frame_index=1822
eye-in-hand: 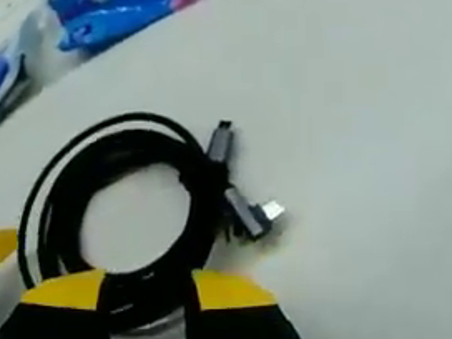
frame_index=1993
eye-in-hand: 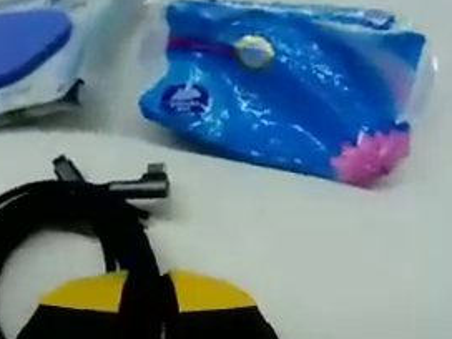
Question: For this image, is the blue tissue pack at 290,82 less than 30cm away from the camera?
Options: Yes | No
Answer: Yes

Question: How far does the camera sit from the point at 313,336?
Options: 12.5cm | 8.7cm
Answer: 12.5cm

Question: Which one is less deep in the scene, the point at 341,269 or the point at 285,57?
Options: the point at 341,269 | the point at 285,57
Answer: the point at 341,269

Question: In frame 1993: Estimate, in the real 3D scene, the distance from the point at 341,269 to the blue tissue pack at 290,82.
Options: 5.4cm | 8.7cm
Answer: 8.7cm

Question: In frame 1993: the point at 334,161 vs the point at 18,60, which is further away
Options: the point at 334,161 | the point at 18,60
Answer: the point at 18,60

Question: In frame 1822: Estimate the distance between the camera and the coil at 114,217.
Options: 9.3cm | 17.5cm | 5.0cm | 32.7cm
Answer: 17.5cm

